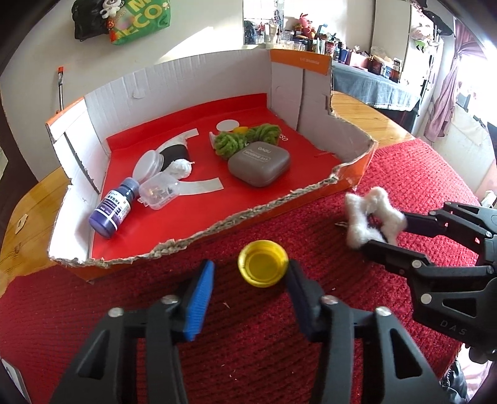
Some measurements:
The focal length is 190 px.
**Compared with the purple bottle, is the shallow cardboard box located at column 292, row 82 further right or left in the photo?**
Right

**Is the yellow bottle cap located at column 263, row 260 less broad than 57 mm?**
Yes

**I'm trying to figure out the layout here. Is the yellow bottle cap located at column 263, row 260 on the left or the right of the purple bottle in the photo?**
Right

